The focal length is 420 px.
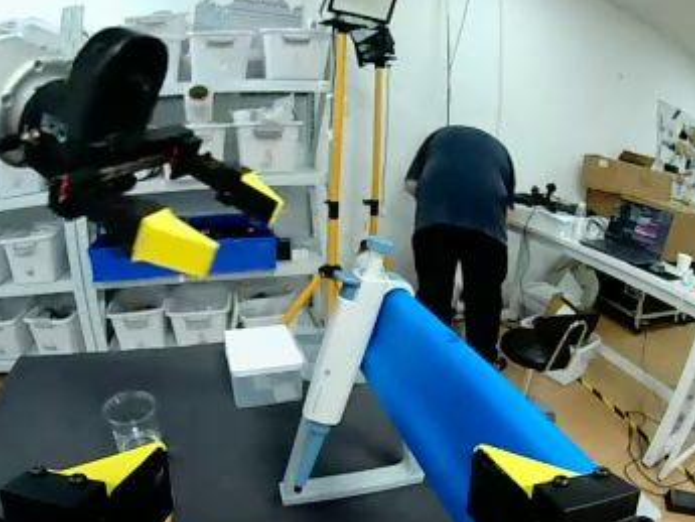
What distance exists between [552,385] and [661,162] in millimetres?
2797

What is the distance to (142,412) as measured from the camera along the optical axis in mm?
443

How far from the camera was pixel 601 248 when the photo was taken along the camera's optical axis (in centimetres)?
172.2

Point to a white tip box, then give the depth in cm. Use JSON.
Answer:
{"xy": [262, 365], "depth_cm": 57.0}

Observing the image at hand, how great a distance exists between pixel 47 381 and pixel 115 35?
2.076 ft

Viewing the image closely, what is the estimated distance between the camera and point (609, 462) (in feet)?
4.592

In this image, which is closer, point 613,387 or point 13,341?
point 13,341

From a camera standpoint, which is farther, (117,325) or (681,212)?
(681,212)

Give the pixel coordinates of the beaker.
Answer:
(133,418)

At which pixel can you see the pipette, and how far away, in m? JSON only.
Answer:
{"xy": [333, 373], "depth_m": 0.296}

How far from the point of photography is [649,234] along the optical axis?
1637 mm

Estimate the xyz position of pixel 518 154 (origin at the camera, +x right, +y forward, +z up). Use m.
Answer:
(1.193, 2.743, 0.761)

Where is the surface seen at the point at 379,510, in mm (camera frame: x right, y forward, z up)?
(38, 399, -266)

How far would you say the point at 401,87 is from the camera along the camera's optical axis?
2373mm

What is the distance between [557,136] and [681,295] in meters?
1.910

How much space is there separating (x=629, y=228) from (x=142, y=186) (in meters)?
2.259

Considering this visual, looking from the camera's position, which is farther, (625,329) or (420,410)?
(625,329)

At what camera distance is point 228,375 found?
65.4 centimetres

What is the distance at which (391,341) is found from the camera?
0.274 metres

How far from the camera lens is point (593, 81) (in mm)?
2767
